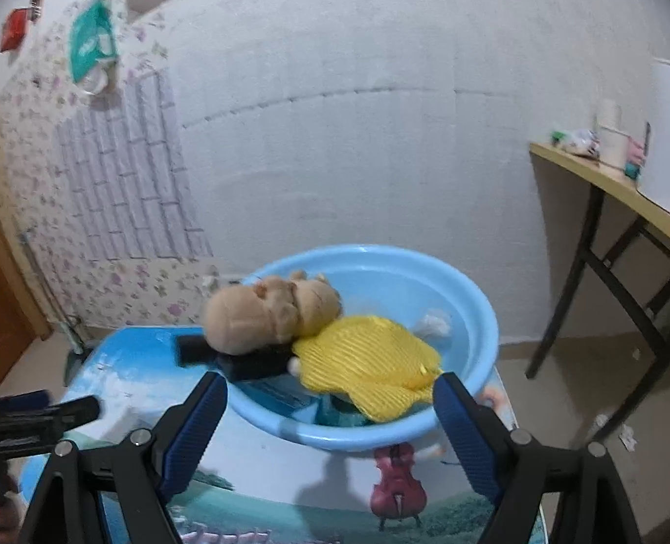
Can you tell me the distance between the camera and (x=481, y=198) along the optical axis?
67.1cm

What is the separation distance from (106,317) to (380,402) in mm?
1491

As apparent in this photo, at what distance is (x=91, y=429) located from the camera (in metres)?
0.238

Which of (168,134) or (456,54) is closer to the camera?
(456,54)

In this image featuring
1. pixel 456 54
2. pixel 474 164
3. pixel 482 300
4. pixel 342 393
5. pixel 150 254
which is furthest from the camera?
pixel 150 254

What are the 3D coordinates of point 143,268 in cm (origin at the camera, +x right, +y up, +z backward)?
(-69.3, 2.3, -93.2)

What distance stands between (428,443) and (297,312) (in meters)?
0.169

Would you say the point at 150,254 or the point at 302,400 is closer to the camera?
the point at 302,400

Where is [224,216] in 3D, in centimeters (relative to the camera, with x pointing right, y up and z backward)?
(-30.7, 15.9, -78.9)

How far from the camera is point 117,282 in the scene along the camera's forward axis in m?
0.990

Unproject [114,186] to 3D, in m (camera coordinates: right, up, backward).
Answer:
(-0.718, 0.296, -0.763)

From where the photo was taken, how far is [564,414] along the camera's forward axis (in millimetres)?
680

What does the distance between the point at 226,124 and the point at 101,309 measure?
3.563ft

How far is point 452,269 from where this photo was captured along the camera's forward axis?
299mm

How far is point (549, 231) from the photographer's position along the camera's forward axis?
0.675 metres

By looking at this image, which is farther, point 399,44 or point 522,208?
point 522,208

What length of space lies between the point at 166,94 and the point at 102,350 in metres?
0.651

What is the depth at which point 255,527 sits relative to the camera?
0.548 ft

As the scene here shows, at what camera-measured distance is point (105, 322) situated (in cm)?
114.9

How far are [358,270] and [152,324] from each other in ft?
3.609

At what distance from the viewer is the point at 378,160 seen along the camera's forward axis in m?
0.664

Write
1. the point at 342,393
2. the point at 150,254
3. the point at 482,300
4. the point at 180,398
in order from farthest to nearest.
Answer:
the point at 150,254, the point at 180,398, the point at 482,300, the point at 342,393

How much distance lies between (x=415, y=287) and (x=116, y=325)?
1414 millimetres
